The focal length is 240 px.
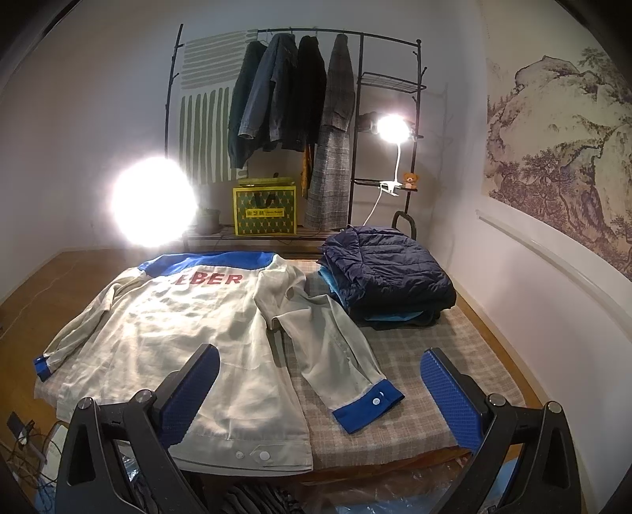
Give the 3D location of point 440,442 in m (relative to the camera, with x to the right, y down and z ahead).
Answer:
(0.197, 0.269, 0.283)

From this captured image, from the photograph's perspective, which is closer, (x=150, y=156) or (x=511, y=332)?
(x=511, y=332)

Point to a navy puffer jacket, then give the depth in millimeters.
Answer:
[387,272], 557 millimeters

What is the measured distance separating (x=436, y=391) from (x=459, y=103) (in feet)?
5.78

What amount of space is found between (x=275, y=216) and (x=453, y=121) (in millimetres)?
1337

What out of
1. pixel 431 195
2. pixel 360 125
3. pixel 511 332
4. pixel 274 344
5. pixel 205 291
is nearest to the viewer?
pixel 274 344

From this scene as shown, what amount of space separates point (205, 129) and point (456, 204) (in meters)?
1.54

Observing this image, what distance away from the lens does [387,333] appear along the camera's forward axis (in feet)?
1.68

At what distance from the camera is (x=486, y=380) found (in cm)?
37.4

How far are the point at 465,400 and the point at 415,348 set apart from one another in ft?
1.46

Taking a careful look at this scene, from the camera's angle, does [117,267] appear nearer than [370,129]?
No

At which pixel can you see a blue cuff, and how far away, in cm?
[367, 407], 34.2 cm

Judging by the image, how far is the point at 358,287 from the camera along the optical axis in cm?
50.1

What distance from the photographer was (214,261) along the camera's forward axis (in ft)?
2.41

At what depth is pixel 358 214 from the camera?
1.65 m

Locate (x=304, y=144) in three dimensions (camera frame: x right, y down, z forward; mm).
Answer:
(-52, -556, 949)

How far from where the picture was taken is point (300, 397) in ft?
1.20

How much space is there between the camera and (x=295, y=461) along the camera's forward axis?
0.26 m

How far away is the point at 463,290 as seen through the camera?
1291 mm
